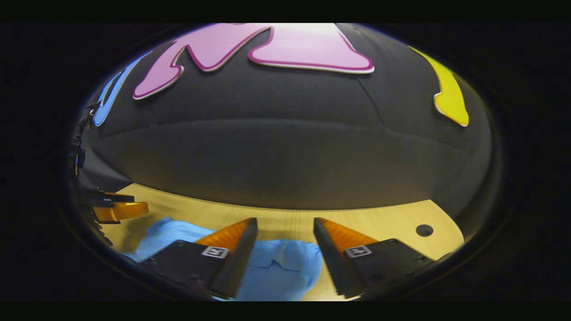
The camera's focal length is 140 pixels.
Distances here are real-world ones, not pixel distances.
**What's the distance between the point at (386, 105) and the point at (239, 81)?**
~20.7cm

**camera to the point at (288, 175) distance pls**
~22.5cm

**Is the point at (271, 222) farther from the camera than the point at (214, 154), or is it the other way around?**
the point at (271, 222)

